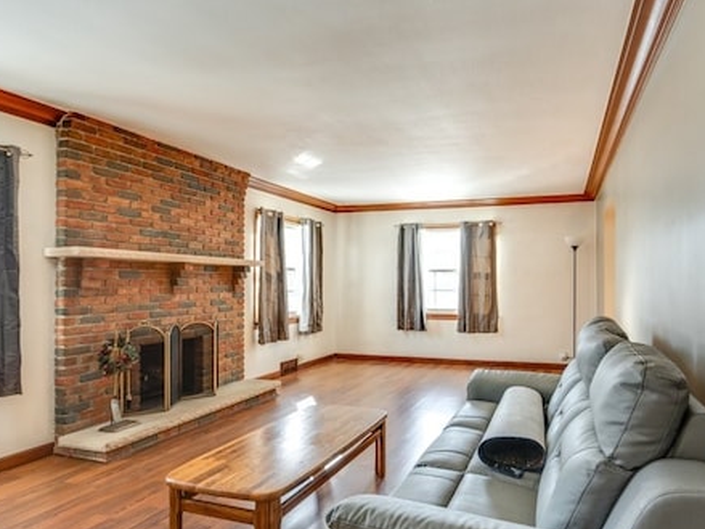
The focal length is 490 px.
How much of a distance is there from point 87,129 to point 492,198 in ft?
15.8

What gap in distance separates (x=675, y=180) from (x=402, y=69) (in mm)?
1544

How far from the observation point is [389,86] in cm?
297

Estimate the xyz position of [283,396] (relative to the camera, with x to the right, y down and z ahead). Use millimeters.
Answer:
(-714, 1423, 5380)

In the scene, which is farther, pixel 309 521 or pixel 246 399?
pixel 246 399

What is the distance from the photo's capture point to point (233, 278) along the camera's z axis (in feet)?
17.9

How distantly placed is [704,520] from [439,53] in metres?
2.31

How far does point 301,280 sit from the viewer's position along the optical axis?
6.94m

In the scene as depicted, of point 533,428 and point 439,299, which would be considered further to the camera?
point 439,299

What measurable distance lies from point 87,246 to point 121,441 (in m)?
1.45

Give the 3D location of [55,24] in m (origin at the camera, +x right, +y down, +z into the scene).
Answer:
(-1.36, -1.11, 2.51)

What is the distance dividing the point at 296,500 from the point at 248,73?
228 cm

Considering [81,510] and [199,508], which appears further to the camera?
[81,510]

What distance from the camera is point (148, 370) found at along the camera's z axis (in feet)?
14.5

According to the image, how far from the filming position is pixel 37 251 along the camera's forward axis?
3.75 meters

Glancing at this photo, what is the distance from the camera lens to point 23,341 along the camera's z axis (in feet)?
11.9

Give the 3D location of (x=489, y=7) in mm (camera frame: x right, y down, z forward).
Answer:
(602, -1120, 2099)

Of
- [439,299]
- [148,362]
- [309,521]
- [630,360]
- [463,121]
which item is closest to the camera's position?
[630,360]

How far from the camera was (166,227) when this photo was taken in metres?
4.63

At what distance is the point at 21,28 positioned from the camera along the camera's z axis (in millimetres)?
2572

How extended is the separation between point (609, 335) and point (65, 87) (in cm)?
348

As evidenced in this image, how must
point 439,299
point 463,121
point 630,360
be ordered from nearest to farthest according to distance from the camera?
point 630,360, point 463,121, point 439,299

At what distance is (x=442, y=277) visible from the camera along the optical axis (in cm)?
730
